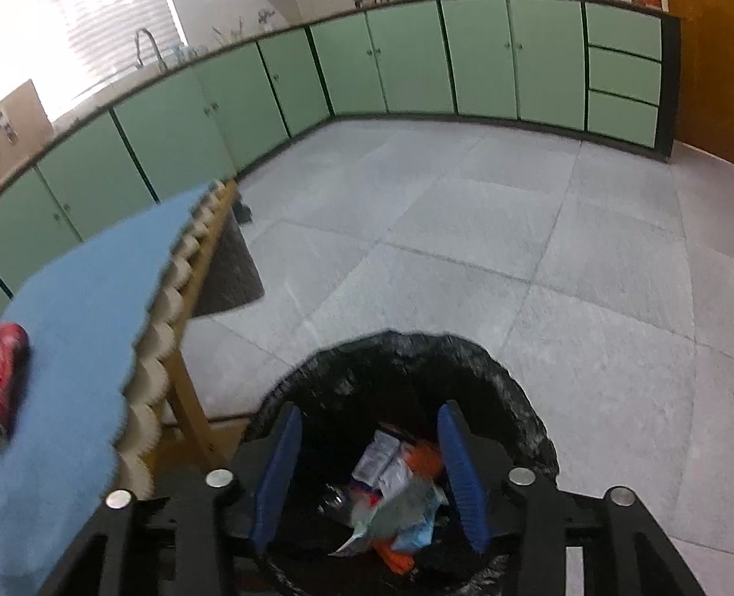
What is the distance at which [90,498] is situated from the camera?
136 mm

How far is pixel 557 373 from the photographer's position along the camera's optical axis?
675 millimetres

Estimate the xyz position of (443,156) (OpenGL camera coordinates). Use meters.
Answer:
(0.351, 0.653, -1.519)

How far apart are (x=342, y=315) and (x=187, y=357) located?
492 millimetres

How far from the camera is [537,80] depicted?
1.390 m

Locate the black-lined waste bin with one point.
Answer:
[508, 381]

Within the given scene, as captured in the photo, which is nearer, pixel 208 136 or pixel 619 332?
pixel 619 332

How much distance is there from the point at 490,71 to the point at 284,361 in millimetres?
1726

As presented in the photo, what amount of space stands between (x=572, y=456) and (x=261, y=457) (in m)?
0.670

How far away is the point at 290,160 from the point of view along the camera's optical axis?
192.5 cm

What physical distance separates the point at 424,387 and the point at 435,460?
0.155m

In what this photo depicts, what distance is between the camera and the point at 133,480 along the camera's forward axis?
0.154 m

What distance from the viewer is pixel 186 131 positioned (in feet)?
5.008

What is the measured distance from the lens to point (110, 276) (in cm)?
32.2

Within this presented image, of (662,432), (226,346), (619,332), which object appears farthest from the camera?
(226,346)

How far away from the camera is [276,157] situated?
2047mm

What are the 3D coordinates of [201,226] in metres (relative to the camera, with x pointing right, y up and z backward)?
(-0.175, 0.078, -0.342)

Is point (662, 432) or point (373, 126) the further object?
point (373, 126)
